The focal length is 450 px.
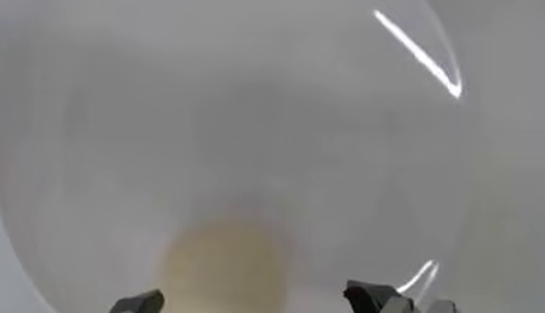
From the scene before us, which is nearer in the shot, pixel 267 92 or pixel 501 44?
pixel 267 92

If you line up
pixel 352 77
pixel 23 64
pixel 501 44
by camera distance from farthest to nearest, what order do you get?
1. pixel 501 44
2. pixel 352 77
3. pixel 23 64

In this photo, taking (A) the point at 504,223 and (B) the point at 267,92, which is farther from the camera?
(A) the point at 504,223

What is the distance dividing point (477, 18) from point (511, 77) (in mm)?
54

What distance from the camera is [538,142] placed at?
377 mm

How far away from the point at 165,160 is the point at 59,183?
7.0 centimetres

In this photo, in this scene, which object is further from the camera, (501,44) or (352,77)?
(501,44)

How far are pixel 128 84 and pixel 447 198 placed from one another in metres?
0.241

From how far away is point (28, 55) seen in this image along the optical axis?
0.280m

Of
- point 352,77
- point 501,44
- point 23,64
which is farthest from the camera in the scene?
point 501,44

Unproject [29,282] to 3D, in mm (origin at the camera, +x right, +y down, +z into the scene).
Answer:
(-157, 81, 272)

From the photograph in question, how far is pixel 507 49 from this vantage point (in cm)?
37.8

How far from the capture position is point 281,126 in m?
0.321

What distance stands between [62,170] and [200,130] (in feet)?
0.311

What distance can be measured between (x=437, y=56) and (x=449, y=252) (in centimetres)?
14.4

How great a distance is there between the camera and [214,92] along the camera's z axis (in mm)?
312

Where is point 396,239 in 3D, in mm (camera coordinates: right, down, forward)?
(88, 60, 328)

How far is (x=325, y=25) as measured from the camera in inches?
13.03

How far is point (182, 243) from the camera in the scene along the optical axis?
0.298 meters

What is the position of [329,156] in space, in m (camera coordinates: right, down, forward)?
(0.039, 0.001, 0.327)

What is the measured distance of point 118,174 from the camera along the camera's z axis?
29.2 centimetres

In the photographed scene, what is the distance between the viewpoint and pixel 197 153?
0.307 m

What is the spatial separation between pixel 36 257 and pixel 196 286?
10.6 centimetres
